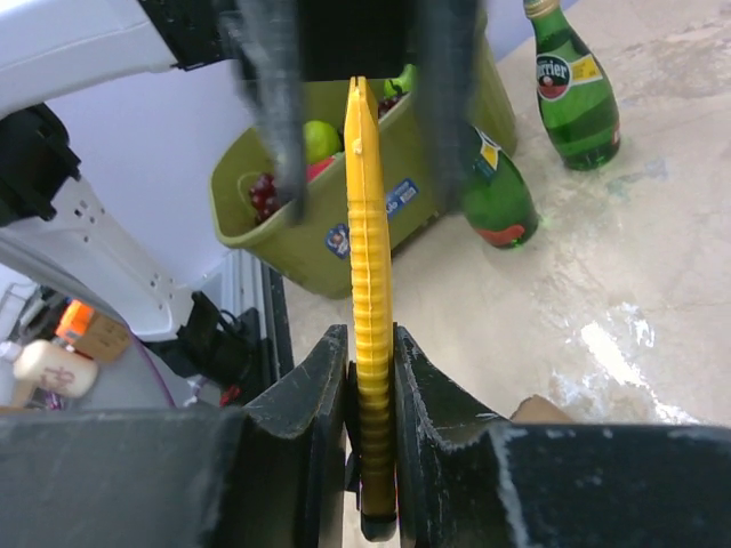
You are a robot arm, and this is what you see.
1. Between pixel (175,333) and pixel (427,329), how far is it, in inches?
Roughly 11.1 in in a straight line.
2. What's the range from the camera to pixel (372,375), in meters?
0.110 m from the camera.
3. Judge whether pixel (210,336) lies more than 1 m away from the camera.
no
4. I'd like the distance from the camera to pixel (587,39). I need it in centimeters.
59.0 cm.
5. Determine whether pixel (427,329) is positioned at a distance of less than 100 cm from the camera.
yes
